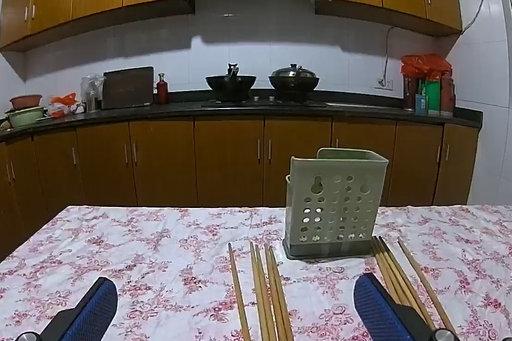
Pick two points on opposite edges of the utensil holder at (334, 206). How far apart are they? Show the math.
Real size ~ 15.9 cm
Edges: (333, 257), (338, 148)
Size in the image = sqrt((338 - 333)**2 + (257 - 148)**2) = 109 px
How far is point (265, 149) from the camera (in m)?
1.56
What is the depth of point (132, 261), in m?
0.38
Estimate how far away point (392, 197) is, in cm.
163.9
